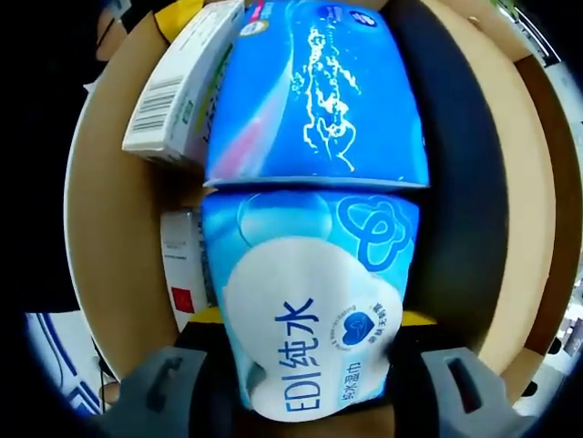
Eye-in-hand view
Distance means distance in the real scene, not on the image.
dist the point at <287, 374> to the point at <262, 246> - 64 millimeters
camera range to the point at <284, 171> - 71 millimeters
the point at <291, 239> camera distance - 73 millimeters
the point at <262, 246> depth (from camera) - 72 millimeters
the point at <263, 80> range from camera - 66 millimeters
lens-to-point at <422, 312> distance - 84 millimeters
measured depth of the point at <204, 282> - 98 millimeters
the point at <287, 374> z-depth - 70 millimeters
